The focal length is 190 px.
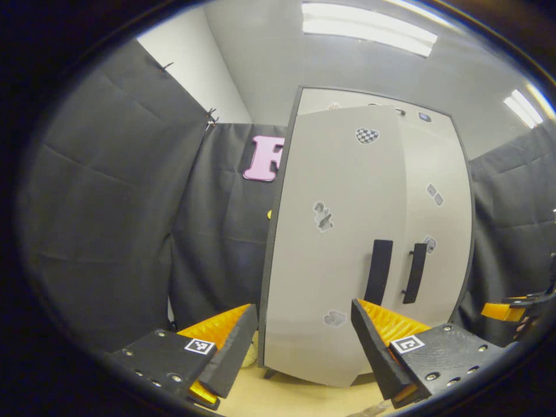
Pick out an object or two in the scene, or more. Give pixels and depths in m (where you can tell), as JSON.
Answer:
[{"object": "tall pale cabinet", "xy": [368, 242], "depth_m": 0.302}, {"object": "light wooden table", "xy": [298, 400]}]

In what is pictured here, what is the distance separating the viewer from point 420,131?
353 mm

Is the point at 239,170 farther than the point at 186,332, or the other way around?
the point at 239,170

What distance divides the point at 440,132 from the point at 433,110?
120mm

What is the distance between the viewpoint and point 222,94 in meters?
1.517

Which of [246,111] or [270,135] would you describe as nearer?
[270,135]

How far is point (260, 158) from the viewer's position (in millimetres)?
1032

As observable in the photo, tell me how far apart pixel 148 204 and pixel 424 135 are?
3.633 ft

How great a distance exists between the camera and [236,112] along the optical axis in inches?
74.28

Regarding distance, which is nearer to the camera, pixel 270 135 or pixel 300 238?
pixel 300 238

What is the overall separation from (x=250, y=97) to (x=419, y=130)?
7.210 ft

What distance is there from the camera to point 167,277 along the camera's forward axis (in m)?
0.786

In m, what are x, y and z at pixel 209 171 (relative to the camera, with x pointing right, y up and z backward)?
(-0.401, 0.240, -1.004)

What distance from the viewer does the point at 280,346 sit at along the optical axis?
320 millimetres

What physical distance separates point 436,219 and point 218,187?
0.974 meters

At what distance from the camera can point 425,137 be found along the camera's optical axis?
1.134 ft

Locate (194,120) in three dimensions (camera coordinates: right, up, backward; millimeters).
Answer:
(-554, 642, -985)

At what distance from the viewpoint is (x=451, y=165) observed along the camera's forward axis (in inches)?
12.31
